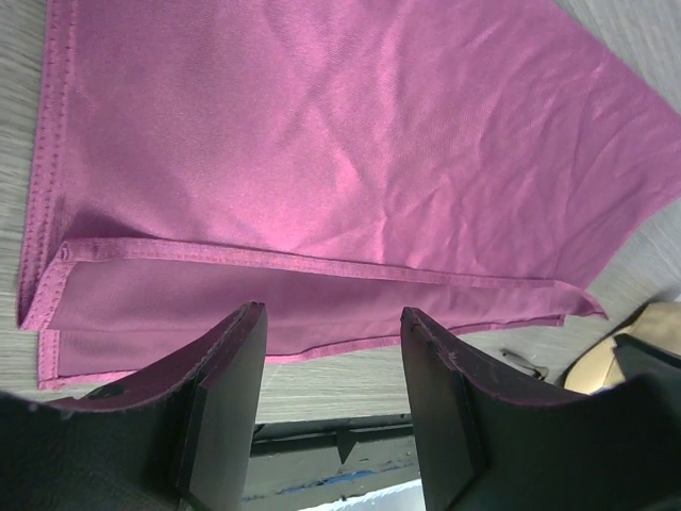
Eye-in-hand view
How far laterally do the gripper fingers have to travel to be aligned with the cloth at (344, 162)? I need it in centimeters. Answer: 0.5 centimeters right
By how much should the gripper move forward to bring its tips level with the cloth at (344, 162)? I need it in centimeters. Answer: ~8.0 centimeters
